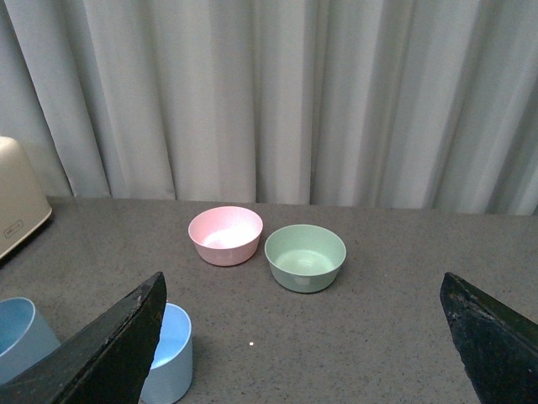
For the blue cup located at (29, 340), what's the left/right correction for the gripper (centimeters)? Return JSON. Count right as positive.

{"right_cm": -22.8}

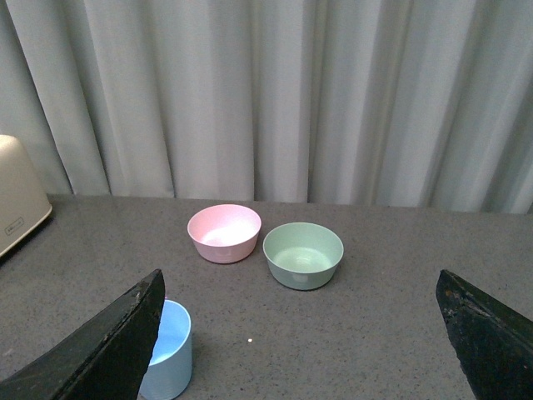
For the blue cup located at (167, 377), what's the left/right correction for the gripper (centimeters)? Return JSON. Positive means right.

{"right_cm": -10.3}

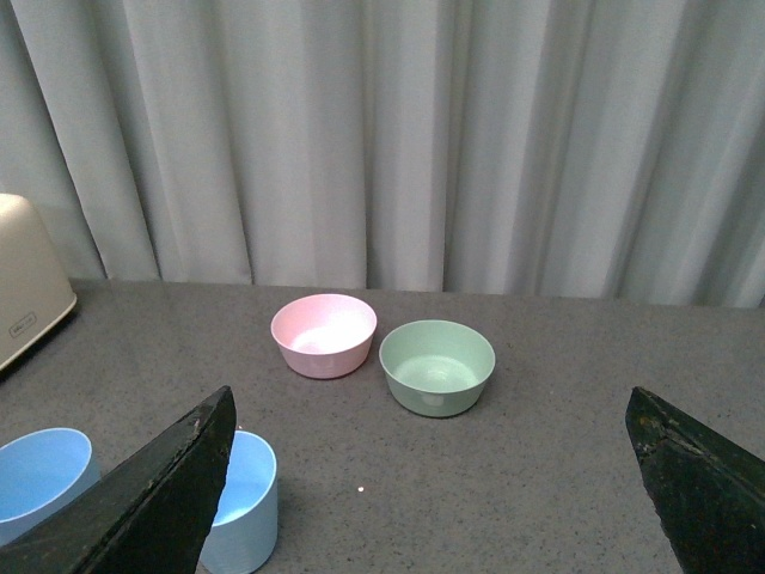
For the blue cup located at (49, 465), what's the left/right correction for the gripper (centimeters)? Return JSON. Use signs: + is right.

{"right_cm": -26.1}

